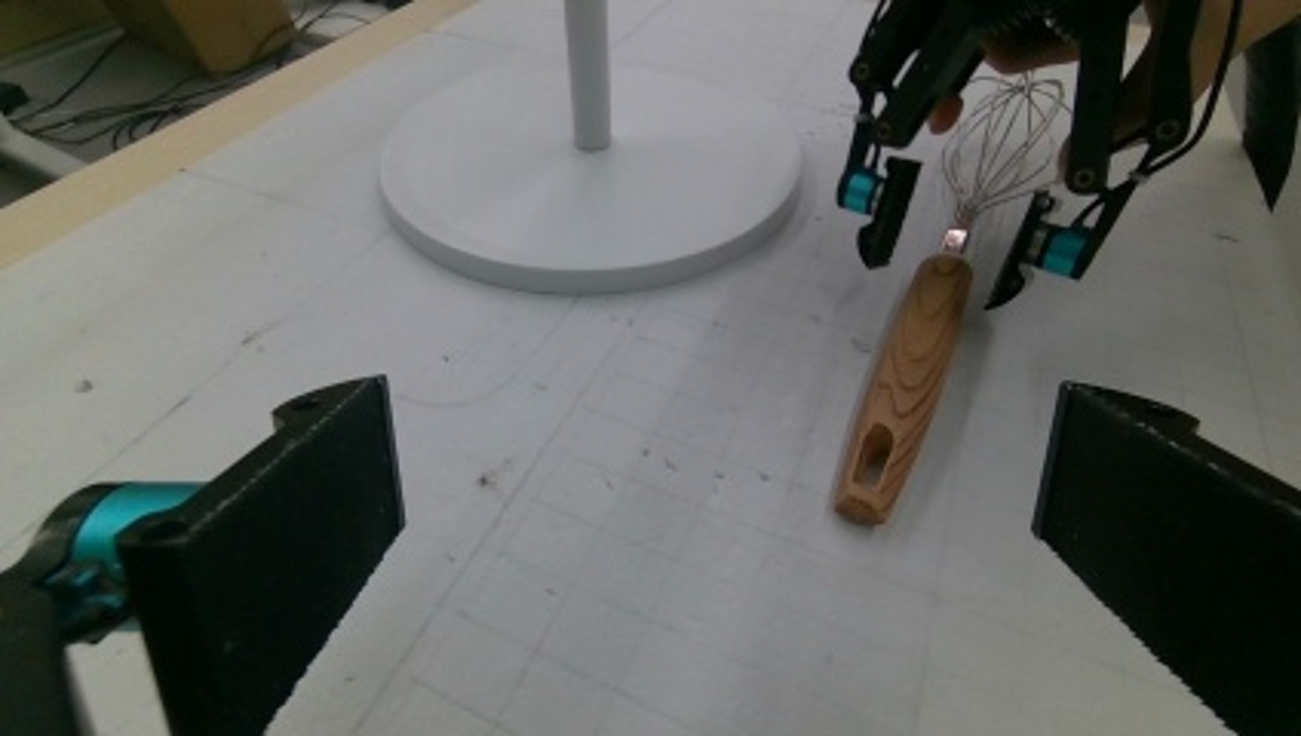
If the gripper always grabs whichever remaining object is closest to the camera, would it grab the whisk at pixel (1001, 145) later than the wooden handle?
yes
Towing the whisk and the wooden handle away from the lens together, is the whisk the trailing one?
no
